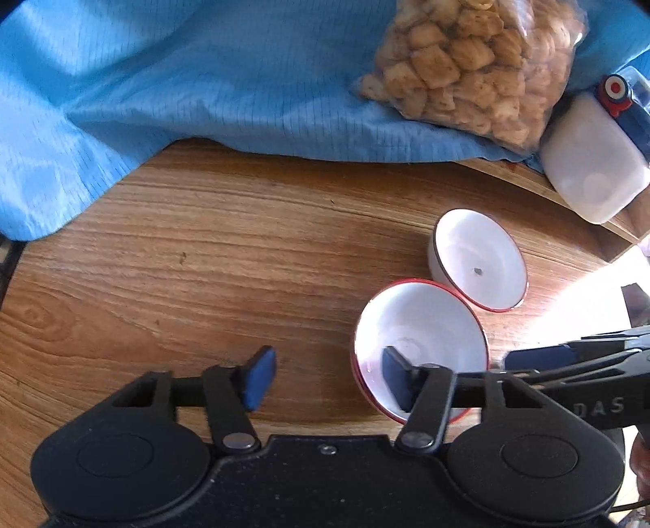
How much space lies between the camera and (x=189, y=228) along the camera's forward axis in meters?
0.204

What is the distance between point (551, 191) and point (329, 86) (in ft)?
0.715

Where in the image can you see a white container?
(593, 162)

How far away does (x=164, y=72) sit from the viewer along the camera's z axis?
175mm

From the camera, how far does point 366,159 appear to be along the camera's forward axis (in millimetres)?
213

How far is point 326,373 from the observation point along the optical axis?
0.177m

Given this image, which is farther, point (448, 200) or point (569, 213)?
point (569, 213)

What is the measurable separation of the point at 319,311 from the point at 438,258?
8.5 cm

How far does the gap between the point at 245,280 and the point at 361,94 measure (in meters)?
0.161

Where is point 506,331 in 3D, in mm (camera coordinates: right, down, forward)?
(145, 42, 215)

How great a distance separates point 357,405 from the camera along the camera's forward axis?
17.2 cm

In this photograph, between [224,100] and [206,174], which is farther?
[206,174]

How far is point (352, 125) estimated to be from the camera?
18.8 cm

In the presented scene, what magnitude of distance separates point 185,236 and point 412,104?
0.190 metres

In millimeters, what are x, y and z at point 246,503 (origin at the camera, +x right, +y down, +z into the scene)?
(-14, 38, 40)

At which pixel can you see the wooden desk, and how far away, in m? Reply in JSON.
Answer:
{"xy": [202, 264], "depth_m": 0.193}

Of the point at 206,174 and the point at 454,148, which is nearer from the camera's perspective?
the point at 454,148

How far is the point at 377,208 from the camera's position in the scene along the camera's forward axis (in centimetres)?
24.5

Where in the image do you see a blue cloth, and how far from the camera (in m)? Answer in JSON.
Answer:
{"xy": [162, 81], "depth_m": 0.175}

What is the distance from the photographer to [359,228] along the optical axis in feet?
0.760
